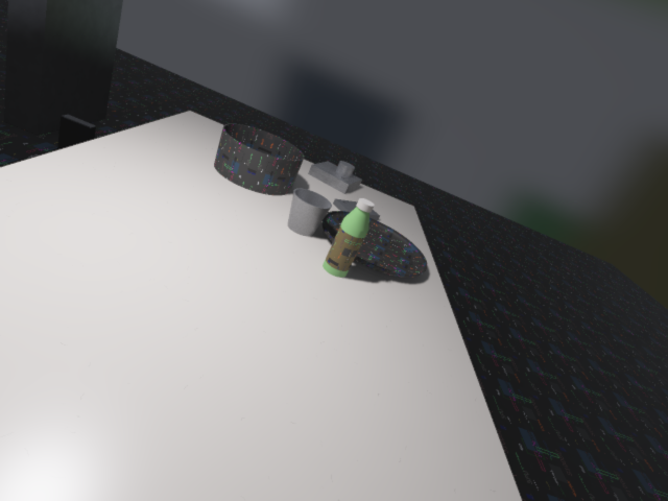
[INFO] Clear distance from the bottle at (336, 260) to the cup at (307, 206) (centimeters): 8.2 cm
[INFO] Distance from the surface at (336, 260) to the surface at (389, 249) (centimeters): 26.4 cm
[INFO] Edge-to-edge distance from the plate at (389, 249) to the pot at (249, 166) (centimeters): 12.8 cm
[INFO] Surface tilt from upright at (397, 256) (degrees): 90°
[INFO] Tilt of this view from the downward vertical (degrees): 65°
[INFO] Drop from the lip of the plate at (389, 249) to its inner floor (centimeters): 1.9 cm
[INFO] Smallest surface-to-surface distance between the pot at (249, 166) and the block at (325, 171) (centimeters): 14.6 cm
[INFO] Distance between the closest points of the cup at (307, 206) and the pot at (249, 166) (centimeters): 10.9 cm
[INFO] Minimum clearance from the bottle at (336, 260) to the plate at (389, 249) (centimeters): 3.2 cm
